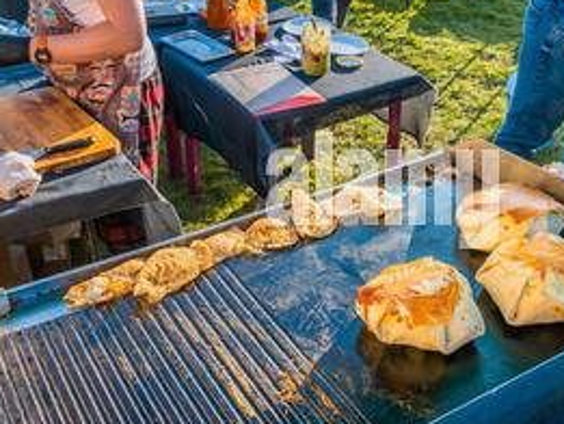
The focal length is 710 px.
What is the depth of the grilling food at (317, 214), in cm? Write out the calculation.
Endpoints: (304, 191), (304, 239)
True size ≈ 12.2 cm
Apparent size = 239 − 191 = 48 px
Distance = focal length × true size / apparent size = 710 × 12.2 / 48 = 180.5 cm
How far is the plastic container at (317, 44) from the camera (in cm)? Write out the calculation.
Endpoints: (315, 19), (315, 77)
True size ≈ 29.0 cm
Apparent size = 77 − 19 = 58 px
Distance = focal length × true size / apparent size = 710 × 29.0 / 58 = 355.0 cm
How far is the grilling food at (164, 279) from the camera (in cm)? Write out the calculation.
Endpoints: (133, 294), (198, 256)
True size ≈ 16.6 cm
Apparent size = √((198 − 133)² + (294 − 256)²) = 75 px
Distance = focal length × true size / apparent size = 710 × 16.6 / 75 = 157.1 cm
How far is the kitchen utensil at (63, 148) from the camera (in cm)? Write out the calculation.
Endpoints: (27, 155), (94, 139)
True size ≈ 23.7 cm
Apparent size = √((94 − 27)² + (155 − 139)²) = 69 px
Distance = focal length × true size / apparent size = 710 × 23.7 / 69 = 243.9 cm
